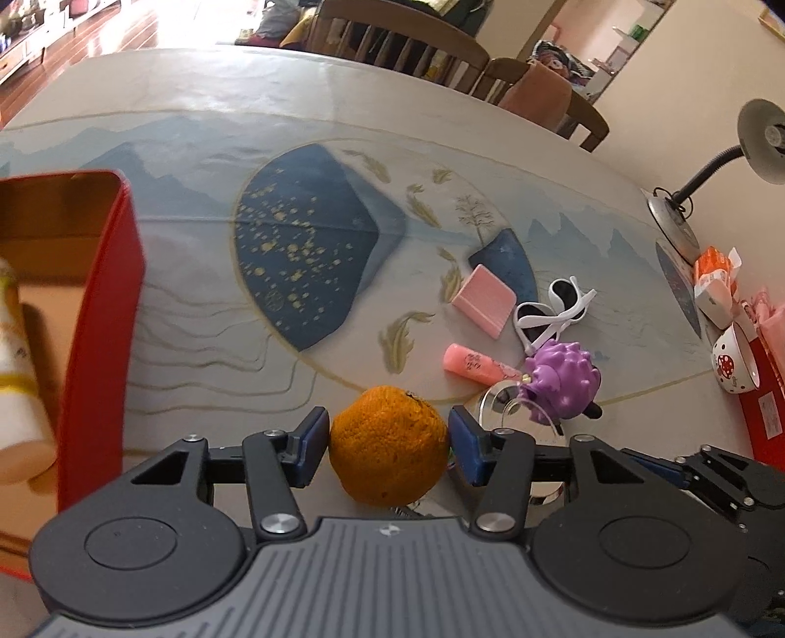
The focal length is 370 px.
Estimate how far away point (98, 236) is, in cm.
16.3
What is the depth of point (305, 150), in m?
0.277
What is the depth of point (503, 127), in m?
0.454
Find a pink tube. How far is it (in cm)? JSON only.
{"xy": [464, 362], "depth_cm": 21.3}
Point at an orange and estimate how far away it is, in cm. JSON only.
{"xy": [388, 441], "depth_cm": 12.8}
